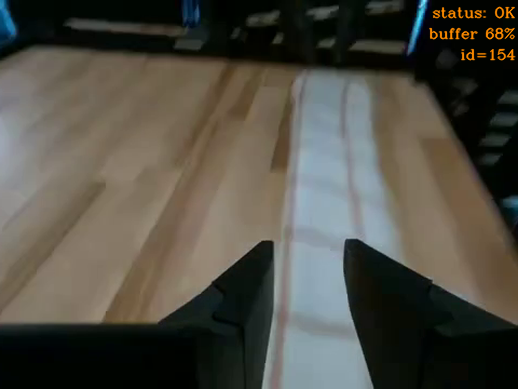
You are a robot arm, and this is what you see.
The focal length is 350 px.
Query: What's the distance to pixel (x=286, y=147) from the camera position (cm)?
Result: 44.1
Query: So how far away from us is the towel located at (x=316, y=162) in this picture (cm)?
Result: 41.6
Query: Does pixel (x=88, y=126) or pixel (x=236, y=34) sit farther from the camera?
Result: pixel (x=236, y=34)
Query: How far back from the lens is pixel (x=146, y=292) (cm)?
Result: 27.0
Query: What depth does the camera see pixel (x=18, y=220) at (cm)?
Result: 32.9
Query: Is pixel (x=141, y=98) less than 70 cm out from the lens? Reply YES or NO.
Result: YES
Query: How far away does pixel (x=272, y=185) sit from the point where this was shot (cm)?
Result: 37.9
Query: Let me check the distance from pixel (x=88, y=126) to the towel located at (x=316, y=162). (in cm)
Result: 29.9
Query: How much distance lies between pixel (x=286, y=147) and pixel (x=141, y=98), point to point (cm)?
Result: 24.8
